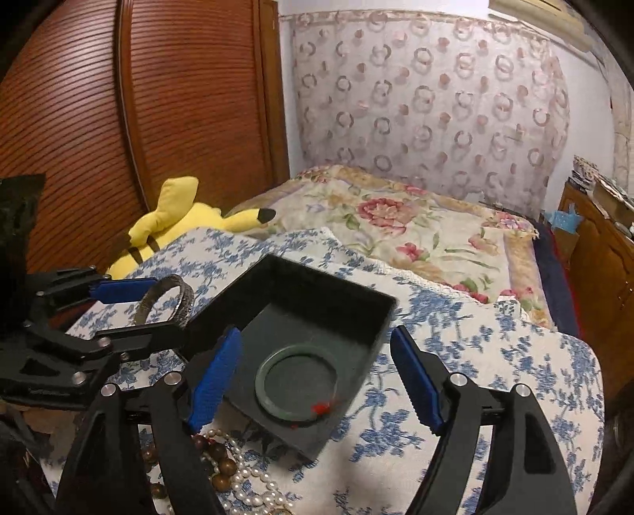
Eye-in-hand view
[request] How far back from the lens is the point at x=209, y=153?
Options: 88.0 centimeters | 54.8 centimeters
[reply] 88.0 centimeters
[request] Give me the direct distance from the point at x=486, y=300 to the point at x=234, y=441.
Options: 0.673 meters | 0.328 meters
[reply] 0.673 meters
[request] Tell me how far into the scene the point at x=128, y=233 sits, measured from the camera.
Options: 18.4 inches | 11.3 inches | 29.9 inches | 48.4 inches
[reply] 18.4 inches
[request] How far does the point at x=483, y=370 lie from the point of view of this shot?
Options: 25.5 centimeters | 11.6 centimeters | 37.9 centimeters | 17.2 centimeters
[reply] 17.2 centimeters
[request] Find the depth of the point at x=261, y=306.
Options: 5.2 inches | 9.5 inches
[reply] 9.5 inches
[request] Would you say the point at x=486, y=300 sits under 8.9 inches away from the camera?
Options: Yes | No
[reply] No
